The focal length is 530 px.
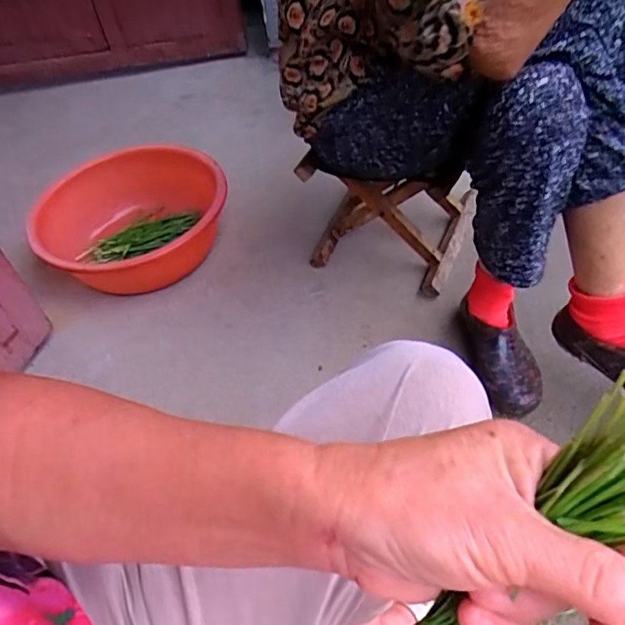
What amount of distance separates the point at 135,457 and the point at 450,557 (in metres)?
0.13

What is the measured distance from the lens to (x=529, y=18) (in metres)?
0.45

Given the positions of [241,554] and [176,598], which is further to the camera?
[176,598]

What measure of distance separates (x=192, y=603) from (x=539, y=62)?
1.718 feet

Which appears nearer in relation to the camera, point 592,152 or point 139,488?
point 139,488

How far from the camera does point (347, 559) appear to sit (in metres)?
0.18

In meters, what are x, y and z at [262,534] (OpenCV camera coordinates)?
(-0.019, 0.083, 0.199)

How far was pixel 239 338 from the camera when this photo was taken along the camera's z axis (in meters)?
0.97

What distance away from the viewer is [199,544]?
8.52 inches

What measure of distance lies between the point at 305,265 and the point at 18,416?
81.7 centimetres

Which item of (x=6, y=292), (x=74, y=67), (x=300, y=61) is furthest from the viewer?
(x=74, y=67)

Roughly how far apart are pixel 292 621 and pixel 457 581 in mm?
195

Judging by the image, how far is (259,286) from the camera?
1.03m

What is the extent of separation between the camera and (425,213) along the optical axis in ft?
3.47

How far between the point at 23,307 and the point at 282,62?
23.10 inches

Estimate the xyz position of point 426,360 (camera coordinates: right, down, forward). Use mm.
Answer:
(76, 32, 354)

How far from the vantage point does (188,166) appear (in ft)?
3.73

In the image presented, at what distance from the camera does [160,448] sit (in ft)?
0.72

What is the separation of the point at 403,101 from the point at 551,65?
18.5cm

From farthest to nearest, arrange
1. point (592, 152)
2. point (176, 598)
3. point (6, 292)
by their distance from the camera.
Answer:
point (6, 292) > point (592, 152) > point (176, 598)

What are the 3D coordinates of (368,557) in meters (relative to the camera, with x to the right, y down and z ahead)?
(0.018, 0.080, 0.175)

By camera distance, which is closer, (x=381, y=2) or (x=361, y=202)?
(x=381, y=2)

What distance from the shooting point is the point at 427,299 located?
939mm
